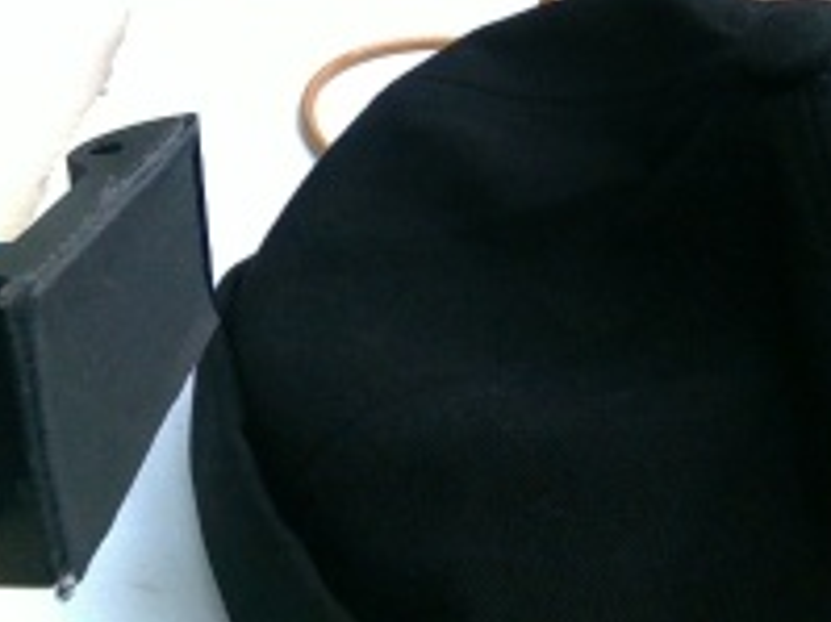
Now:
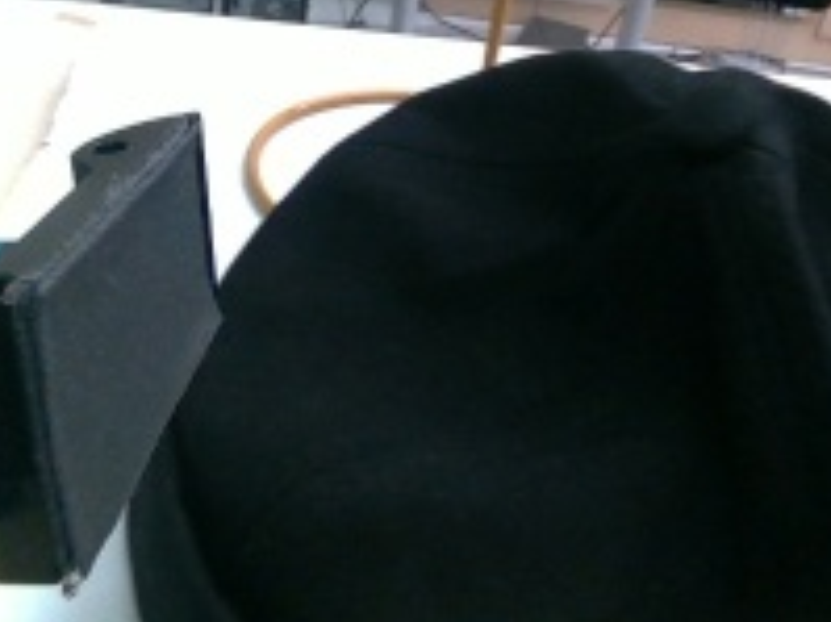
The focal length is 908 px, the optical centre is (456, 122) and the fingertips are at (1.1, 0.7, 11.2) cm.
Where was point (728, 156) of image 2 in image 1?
[804, 81]
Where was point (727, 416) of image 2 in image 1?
[801, 349]
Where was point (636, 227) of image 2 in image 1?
[705, 158]
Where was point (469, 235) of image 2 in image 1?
[532, 171]
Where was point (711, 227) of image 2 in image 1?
[786, 155]
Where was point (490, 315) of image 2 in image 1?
[553, 250]
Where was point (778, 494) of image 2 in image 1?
out of view
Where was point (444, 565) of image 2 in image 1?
[509, 498]
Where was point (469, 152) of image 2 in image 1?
[530, 87]
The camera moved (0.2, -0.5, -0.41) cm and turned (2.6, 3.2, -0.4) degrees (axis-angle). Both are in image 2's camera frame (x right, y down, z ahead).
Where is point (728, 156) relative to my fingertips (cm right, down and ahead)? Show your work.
Match in image 1: (804, 81)
Lens distortion: small
Without the rotation = (804, 81) rotated by (-2.6, -3.2, 0.4) degrees = (747, 125)
Shift in y = 125 - 156 = -31 px
Pixels from centre = 125 - 122 = 3 px
Depth = (focal length * move down - pixels from centre * move ahead) / shift = (908 * (-0.5) - 3 * (-0.41)) / (-31) = (-454 - (-1.23)) / (-31) = -452.77 / (-31) = 14.6 cm
Right of the camera = (x - centre x) * depth / focal length = (728 - 456) * 14.6 / 908 = 4.4 cm
Down from the camera = (y - centre y) * depth / focal length = (156 - 122) * 14.6 / 908 = 0.5 cm
Offset = (right, down, depth) - fingertips = (4.4, 0.5, 14.6) - (1.1, 0.7, 11.2) = (3.3, -0.2, 3.4) cm
If I closed now, would that point be between the fingertips? no
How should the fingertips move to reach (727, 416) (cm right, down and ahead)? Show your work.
Match in image 1: (801, 349)
Lens distortion: small
Without the rotation = (801, 349) rotated by (-2.6, -3.2, 0.4) degrees = (746, 391)
Shift in y = 391 - 416 = -25 px
Pixels from centre = 391 - 122 = 269 px
Depth = (focal length * move down - pixels from centre * move ahead) / shift = (908 * (-0.5) - 269 * (-0.41)) / (-25) = (-454 - (-110.29)) / (-25) = -343.71 / (-25) = 13.7 cm
Right of the camera = (x - centre x) * depth / focal length = (727 - 456) * 13.7 / 908 = 4.1 cm
Down from the camera = (y - centre y) * depth / focal length = (416 - 122) * 13.7 / 908 = 4.4 cm
Offset = (right, down, depth) - fingertips = (4.1, 4.4, 13.7) - (1.1, 0.7, 11.2) = (3.0, 3.7, 2.5) cm
If I closed now, would that point be between the fingertips? no
